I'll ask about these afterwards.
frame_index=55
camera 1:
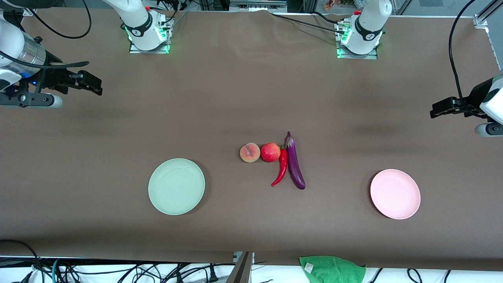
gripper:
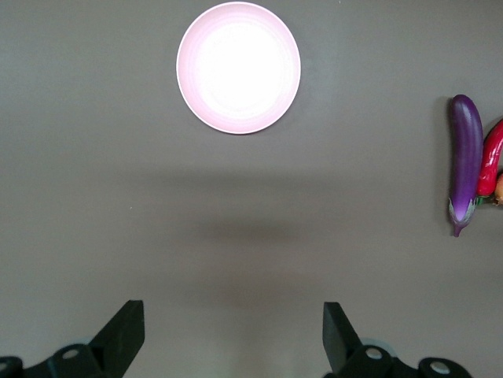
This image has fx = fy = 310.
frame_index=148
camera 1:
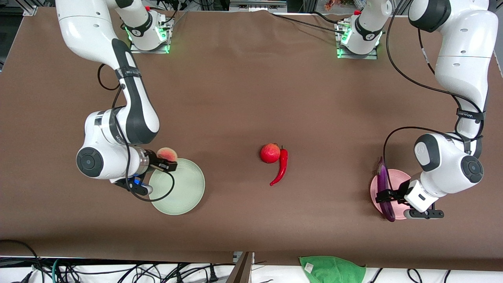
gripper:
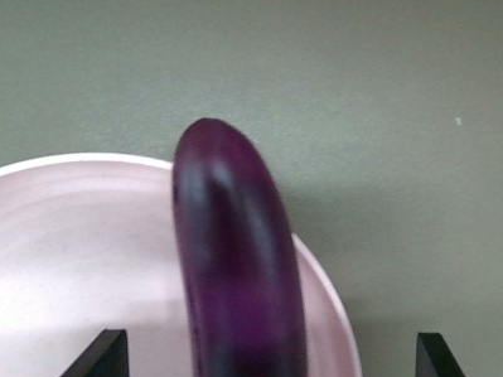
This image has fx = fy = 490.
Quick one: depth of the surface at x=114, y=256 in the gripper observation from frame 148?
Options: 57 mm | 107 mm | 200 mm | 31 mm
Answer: 200 mm
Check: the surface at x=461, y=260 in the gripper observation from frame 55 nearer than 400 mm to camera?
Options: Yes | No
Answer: No
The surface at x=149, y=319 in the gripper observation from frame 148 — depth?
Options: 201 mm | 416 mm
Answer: 201 mm
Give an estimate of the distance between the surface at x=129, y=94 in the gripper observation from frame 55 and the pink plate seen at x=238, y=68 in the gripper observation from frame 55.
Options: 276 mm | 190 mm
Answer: 190 mm
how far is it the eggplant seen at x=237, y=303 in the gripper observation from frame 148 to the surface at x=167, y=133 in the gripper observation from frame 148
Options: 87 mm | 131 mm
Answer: 87 mm
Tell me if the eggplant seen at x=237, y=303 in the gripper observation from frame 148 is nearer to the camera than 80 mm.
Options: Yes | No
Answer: No
